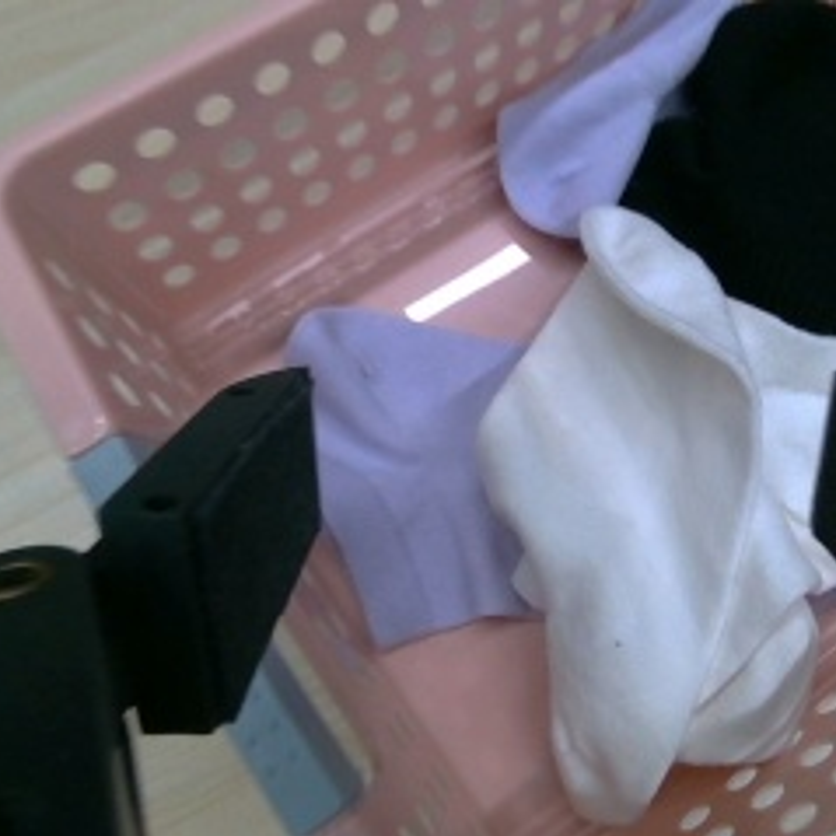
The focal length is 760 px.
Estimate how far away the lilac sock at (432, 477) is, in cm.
22.0
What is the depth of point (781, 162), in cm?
22.4
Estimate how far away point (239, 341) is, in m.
0.226
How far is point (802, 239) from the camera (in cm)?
21.6
